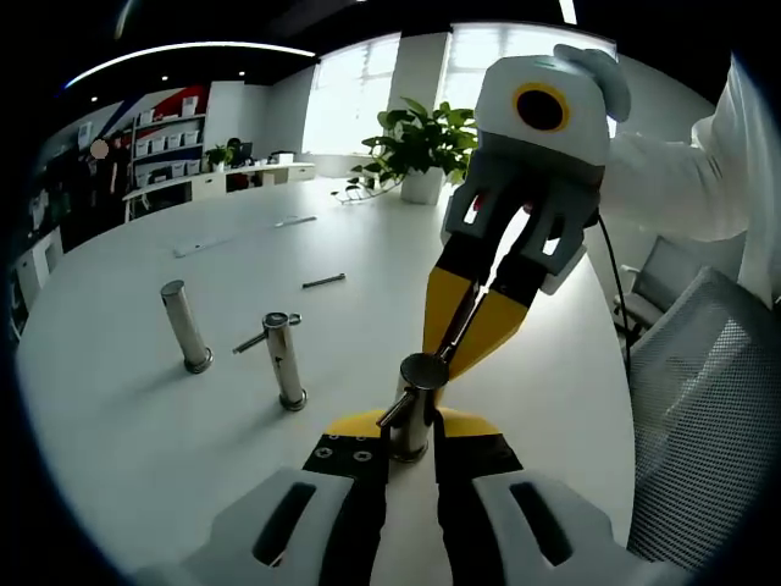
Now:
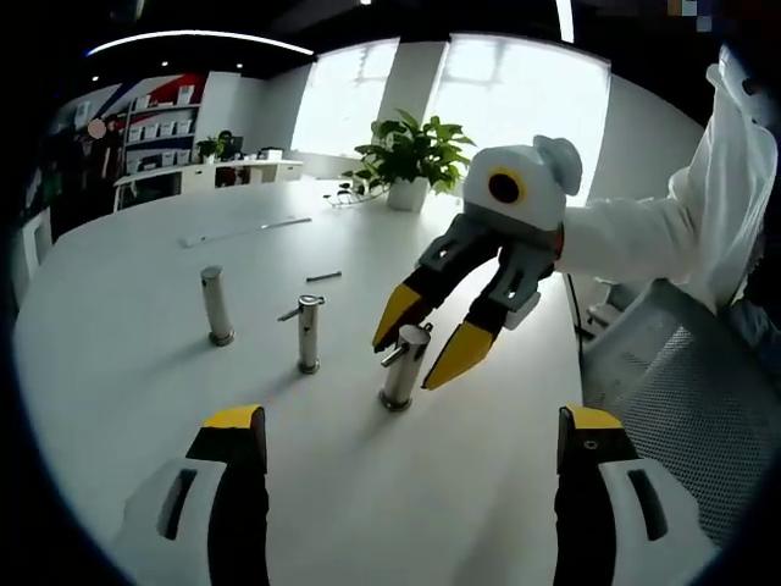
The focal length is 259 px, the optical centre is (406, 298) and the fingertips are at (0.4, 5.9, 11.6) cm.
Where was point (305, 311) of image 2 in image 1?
[272, 337]
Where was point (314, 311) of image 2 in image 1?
[284, 335]
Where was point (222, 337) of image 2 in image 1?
[197, 363]
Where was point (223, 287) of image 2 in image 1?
[187, 304]
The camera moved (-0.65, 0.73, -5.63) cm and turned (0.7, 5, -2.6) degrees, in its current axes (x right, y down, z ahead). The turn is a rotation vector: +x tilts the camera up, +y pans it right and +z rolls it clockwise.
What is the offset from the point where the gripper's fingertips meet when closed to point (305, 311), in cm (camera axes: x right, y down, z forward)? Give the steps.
In image 1: (272, 337)
Lens distortion: too large to triangulate
Depth by eye ≈ 15.8 cm
Right of the camera ≈ -6.5 cm
Down from the camera ≈ 0.9 cm
From the fingertips = (right, down, depth) - fingertips = (-6.5, 0.9, 15.8) - (0.4, 5.9, 11.6) = (-6.9, -5.0, 4.2) cm
Between the fingers? no
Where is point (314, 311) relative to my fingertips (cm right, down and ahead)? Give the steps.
In image 1: (284, 335)
Lens distortion: small
With the camera's turn undone = (284, 335) rotated by (-0.7, -5, 2.6) degrees = (253, 334)
Disparity in x = 253 - 314 = -61 px
Pixels from centre = 253 - 406 = -153 px
Depth = (focal length × move right - pixels from centre × move ahead) / disparity = (259 × (-0.65) - (-153) × (-5.63)) / (-61) = (-168.35 - 861.39) / (-61) = -1029.74 / (-61) = 16.9 cm
Right of the camera ≈ -6.3 cm
Down from the camera ≈ 0.9 cm
From the fingertips = (right, down, depth) - fingertips = (-6.3, 0.9, 16.9) - (0.4, 5.9, 11.6) = (-6.7, -5.0, 5.3) cm
Between the fingers? no
